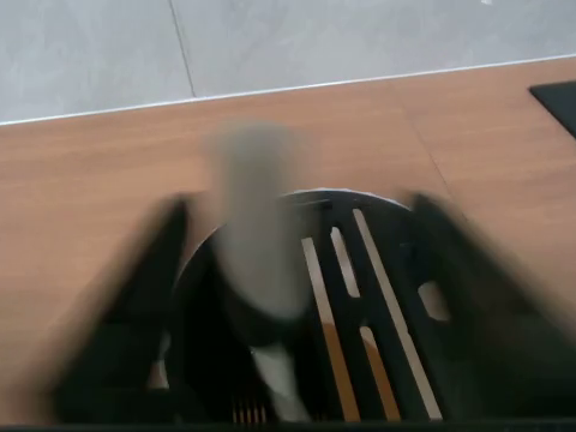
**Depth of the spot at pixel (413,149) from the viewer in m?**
0.521 metres

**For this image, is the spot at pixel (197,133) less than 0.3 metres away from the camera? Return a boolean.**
false

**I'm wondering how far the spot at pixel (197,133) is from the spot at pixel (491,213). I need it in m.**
0.390 metres

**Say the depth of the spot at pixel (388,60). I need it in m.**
0.603 metres

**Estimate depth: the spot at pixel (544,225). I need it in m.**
0.433 metres

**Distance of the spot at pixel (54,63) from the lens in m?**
0.529 metres

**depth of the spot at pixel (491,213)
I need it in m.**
0.445 metres

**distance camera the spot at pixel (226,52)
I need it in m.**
0.555 metres

